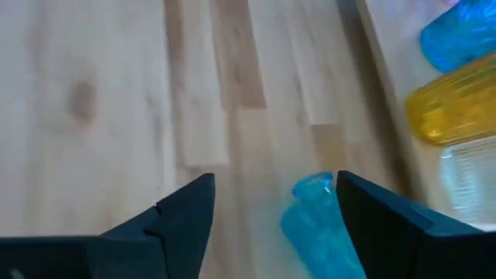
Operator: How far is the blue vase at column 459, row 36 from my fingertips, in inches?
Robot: Close to 10.4 in.
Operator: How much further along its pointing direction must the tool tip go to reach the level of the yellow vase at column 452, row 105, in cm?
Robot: Estimated 10.2 cm.
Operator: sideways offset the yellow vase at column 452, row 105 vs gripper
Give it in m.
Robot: Looks like 0.149 m right.
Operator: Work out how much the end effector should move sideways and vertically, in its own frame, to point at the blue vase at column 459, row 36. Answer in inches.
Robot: Go 7.5 in right and 2.6 in up.
